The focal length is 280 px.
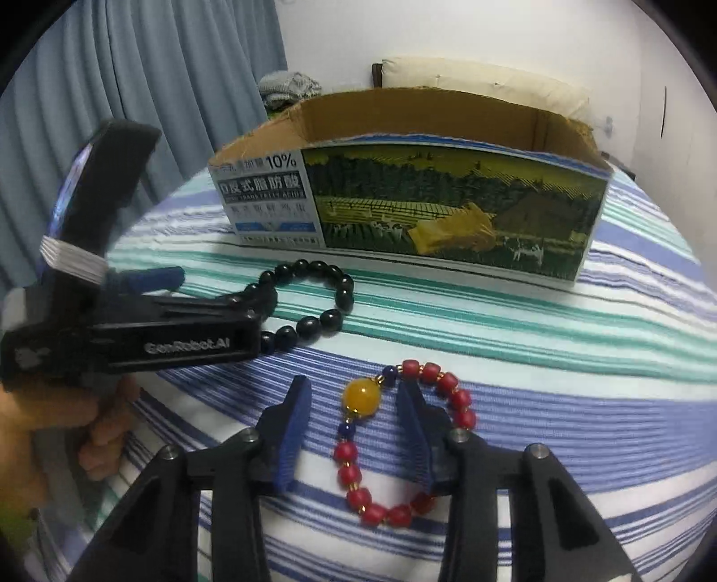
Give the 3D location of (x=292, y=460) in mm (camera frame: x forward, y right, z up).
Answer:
(82, -21, -52)

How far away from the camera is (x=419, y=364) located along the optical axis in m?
0.125

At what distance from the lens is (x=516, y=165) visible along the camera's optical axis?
0.355ft

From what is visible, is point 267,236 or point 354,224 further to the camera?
point 267,236

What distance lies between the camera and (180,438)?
11.6 cm

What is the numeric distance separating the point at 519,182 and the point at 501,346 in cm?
8.8

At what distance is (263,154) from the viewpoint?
14.7cm

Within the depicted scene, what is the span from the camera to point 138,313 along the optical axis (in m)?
0.082

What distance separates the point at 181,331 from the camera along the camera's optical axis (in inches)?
3.53

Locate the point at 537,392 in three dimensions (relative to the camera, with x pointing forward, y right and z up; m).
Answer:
(0.108, 0.090, -0.041)

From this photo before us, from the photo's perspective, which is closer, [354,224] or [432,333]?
[432,333]

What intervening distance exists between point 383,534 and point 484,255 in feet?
0.533

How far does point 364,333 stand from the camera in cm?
14.7

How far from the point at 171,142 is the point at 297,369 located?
1557 millimetres

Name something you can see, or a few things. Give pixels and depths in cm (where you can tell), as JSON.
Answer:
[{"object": "black bracelet", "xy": [331, 318]}, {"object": "box", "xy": [448, 215], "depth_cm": 14.6}, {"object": "red bead bracelet", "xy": [461, 399]}, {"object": "cream pillow", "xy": [484, 76]}, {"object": "amber bead", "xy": [360, 396], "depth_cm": 11.2}]

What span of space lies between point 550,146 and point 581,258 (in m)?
0.154

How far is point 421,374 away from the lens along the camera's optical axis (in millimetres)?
122
